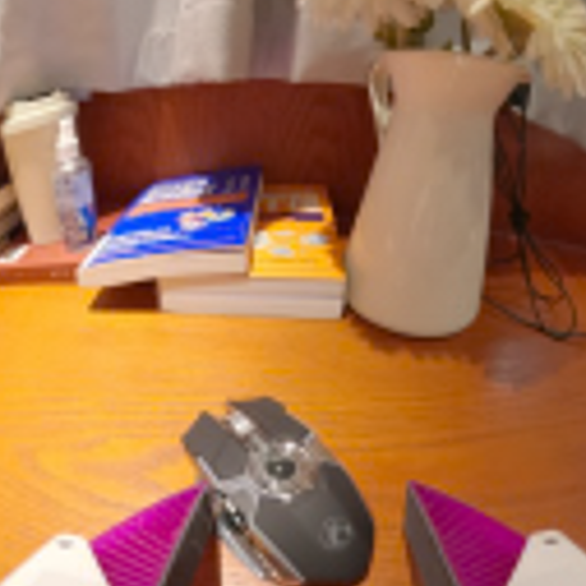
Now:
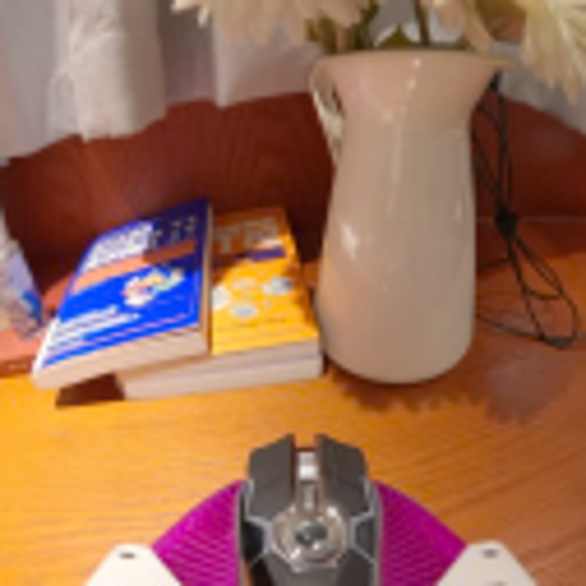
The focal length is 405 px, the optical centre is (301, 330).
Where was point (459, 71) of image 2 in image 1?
[490, 76]
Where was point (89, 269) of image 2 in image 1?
[144, 204]
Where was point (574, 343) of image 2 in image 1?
[570, 338]
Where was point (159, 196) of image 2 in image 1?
[218, 157]
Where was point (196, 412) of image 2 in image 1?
[223, 329]
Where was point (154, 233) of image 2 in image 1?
[209, 185]
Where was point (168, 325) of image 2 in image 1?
[216, 243]
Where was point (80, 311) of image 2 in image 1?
[135, 228]
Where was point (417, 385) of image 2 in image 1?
[424, 339]
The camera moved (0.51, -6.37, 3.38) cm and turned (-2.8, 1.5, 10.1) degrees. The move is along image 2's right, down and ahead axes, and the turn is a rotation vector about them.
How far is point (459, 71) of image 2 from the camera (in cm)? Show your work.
Same point in image 1: (490, 76)
Lens distortion: too large to triangulate
Depth ~ 14.8 cm
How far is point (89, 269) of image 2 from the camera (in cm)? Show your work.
Same point in image 1: (144, 204)
Lens distortion: too large to triangulate
Depth ~ 34.8 cm
